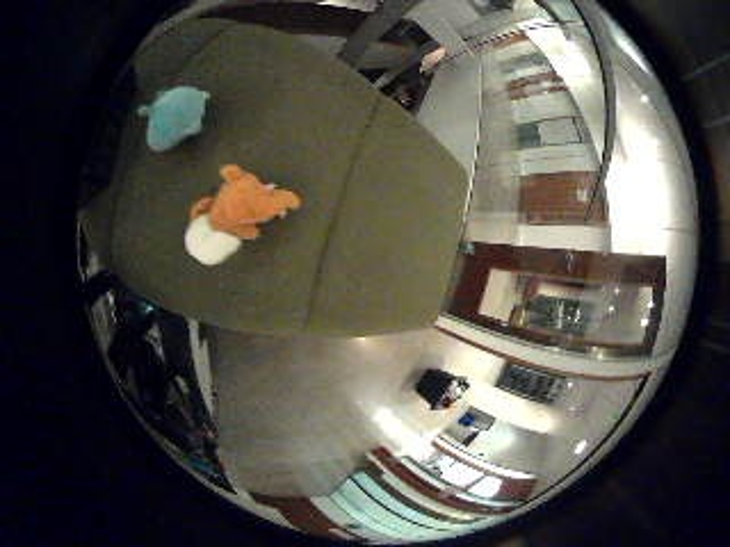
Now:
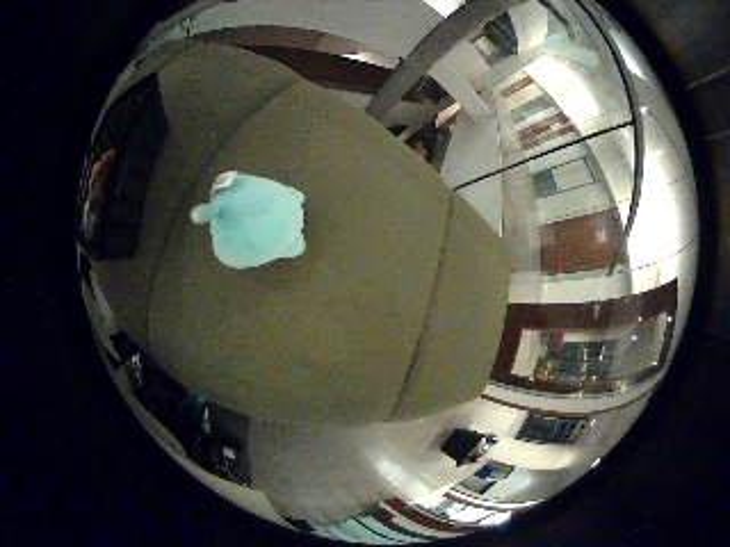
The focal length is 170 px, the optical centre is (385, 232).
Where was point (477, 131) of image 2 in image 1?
[459, 74]
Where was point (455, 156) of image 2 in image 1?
[434, 98]
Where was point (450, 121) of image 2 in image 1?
[436, 67]
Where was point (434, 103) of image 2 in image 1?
[416, 48]
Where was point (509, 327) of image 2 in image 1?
[476, 263]
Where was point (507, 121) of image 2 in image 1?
[494, 71]
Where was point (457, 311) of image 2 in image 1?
[383, 213]
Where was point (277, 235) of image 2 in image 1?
[183, 118]
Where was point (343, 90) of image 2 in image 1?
[311, 34]
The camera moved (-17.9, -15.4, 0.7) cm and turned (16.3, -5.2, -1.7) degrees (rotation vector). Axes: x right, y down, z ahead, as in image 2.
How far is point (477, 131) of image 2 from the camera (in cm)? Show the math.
In image 1: (459, 74)
Lens distortion: too large to triangulate
Depth by eye ≈ 350.0 cm
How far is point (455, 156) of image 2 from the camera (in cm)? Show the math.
In image 1: (434, 98)
Lens distortion: too large to triangulate
Depth by eye ≈ 370.2 cm
